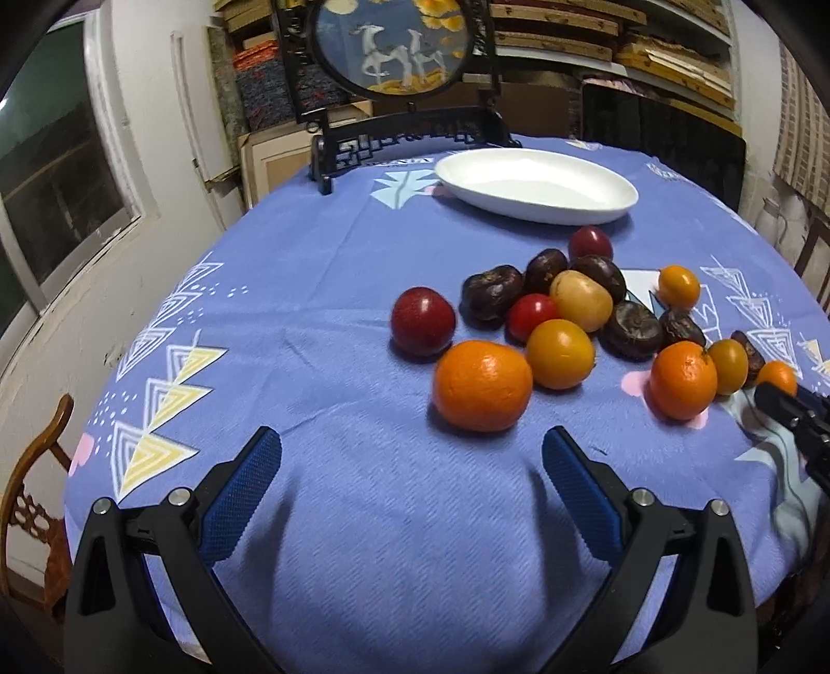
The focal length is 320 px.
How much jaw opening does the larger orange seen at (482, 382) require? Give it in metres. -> 0.043
